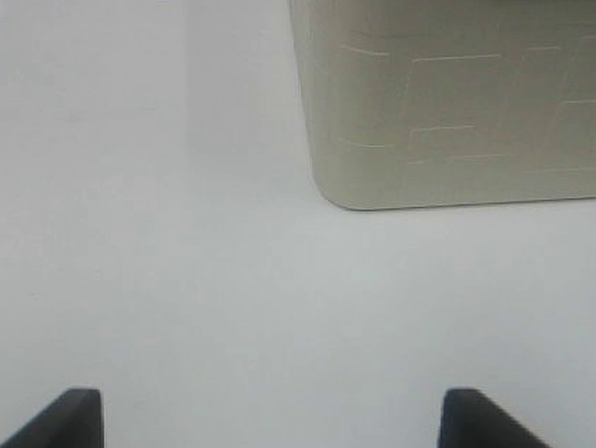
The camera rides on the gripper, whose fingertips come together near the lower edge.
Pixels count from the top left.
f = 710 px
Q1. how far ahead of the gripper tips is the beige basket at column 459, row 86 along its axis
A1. Estimated 28.7 centimeters.

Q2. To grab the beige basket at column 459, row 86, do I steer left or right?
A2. Right.

